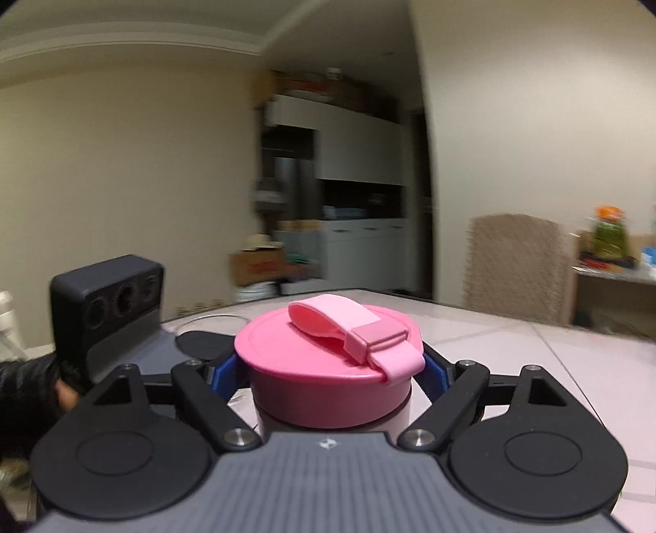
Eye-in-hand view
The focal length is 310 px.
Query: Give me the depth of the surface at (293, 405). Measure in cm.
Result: 11.0
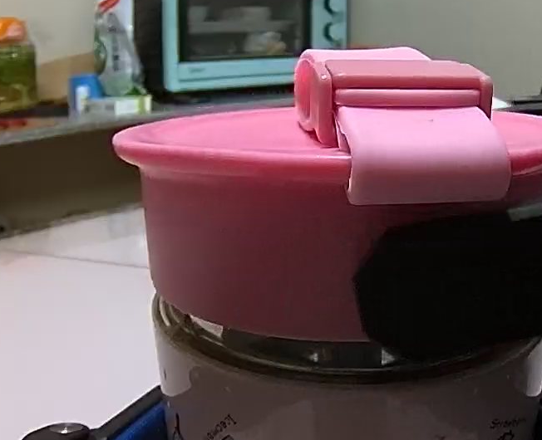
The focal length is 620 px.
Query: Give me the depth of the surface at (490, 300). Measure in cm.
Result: 8.2
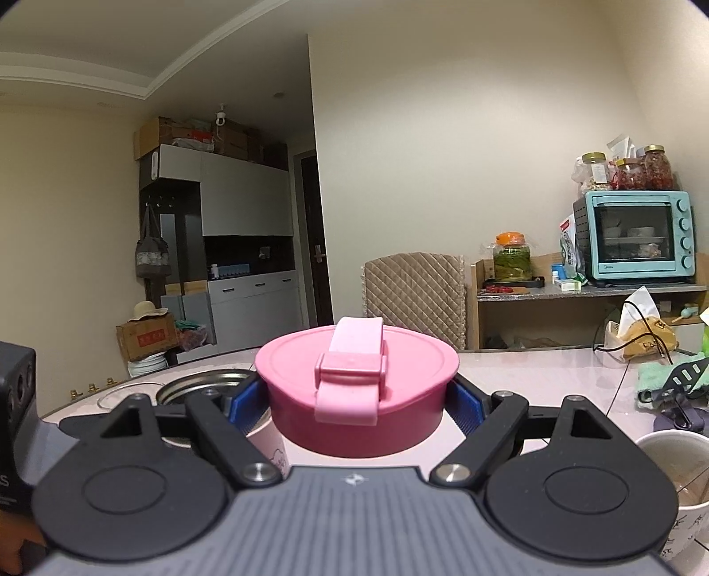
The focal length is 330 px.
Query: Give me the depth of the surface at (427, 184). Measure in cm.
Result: 131.1
